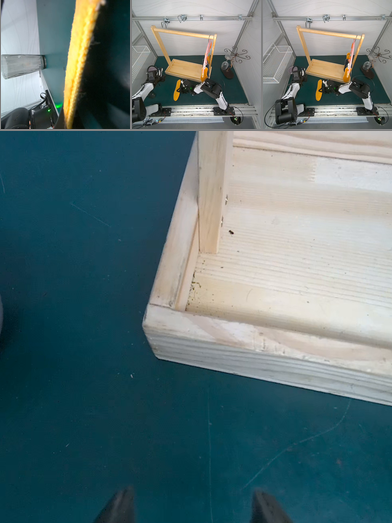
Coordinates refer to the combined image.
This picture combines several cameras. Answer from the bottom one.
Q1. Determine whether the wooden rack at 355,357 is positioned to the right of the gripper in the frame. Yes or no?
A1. yes

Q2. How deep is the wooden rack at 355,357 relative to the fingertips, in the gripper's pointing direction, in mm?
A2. Approx. 72 mm.

